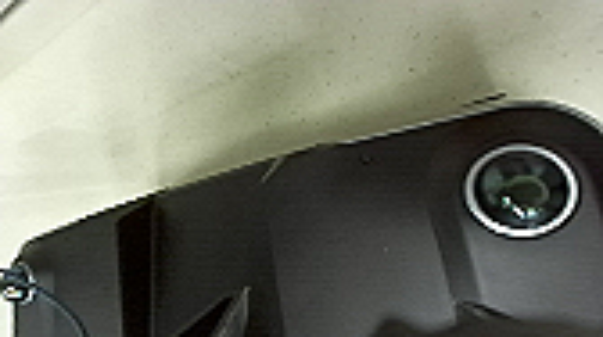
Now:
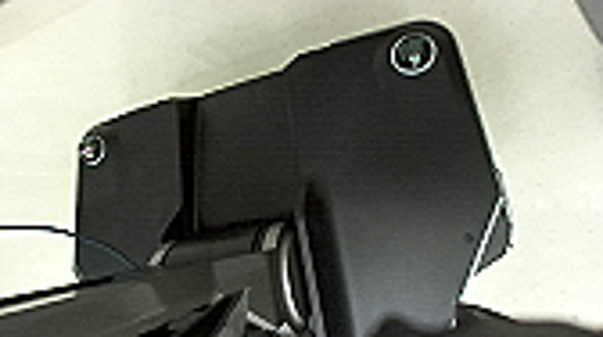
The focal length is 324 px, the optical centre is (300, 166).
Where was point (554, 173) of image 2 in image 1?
out of view
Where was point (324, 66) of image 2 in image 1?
[328, 195]
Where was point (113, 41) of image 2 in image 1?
[87, 82]
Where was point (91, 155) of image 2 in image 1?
[19, 295]
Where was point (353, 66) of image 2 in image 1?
[383, 200]
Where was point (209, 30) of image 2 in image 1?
[192, 63]
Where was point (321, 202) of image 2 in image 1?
out of view
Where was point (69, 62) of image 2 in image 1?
[47, 109]
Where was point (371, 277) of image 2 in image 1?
out of view
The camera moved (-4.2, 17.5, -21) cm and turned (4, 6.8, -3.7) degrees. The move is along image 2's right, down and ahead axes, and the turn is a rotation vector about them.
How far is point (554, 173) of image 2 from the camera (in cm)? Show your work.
Match in image 1: out of view, so can't triangulate
Depth by eye: about 58.2 cm
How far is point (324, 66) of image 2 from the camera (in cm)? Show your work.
Match in image 1: (328, 195)
Lens distortion: small
Without the rotation = (328, 195) rotated by (-4, -6.8, 3.7) degrees = (287, 218)
Disparity in y = 218 - 66 = 152 px
Pixels from centre = 218 - 166 = 52 px
Depth = (focal length * move down - pixels from centre * move ahead) / disparity = (324 * 17.5 - 52 * (-21)) / 152 = (5670 - (-1092)) / 152 = 6762 / 152 = 44.5 cm
